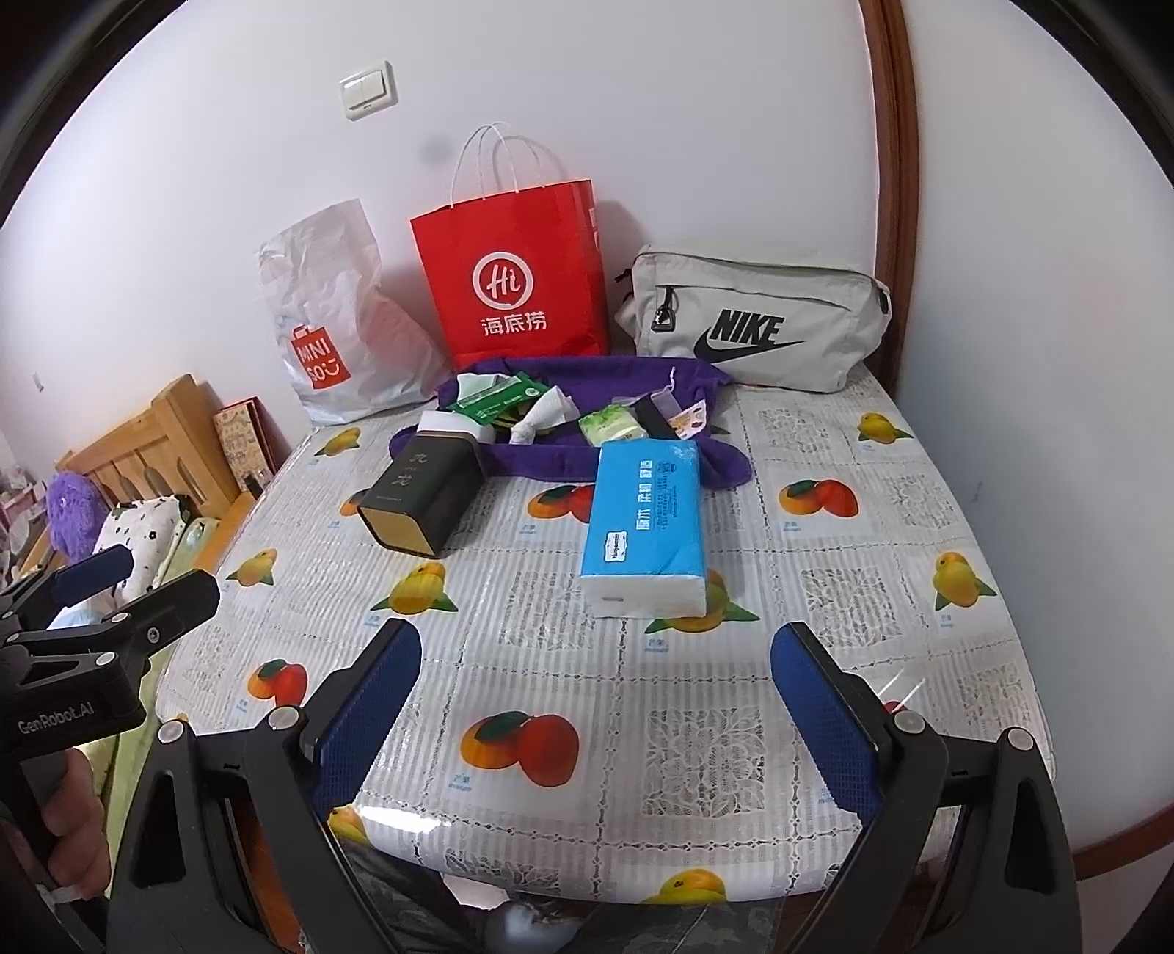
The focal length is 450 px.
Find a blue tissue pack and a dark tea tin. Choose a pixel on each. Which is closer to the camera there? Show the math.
Blue tissue pack: pixel (646, 530), depth ≈ 32.8 cm
Dark tea tin: pixel (423, 496), depth ≈ 38.8 cm
Depths: 32.8 < 38.8
Closer: blue tissue pack
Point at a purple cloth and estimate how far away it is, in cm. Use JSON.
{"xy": [548, 460], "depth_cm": 45.8}
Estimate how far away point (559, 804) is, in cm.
24.1
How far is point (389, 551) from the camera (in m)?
0.429
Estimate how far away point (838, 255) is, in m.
0.593
